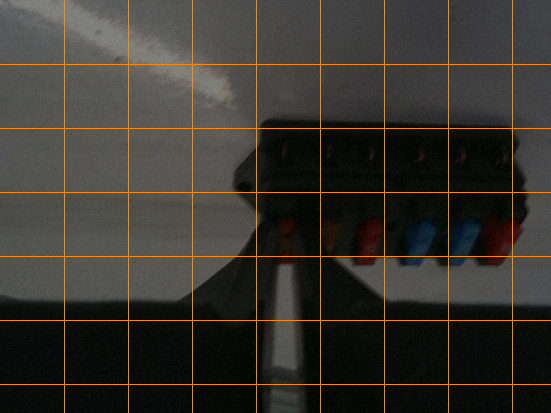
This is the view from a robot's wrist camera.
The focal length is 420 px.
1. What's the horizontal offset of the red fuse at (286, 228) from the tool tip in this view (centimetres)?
0.3 cm to the right
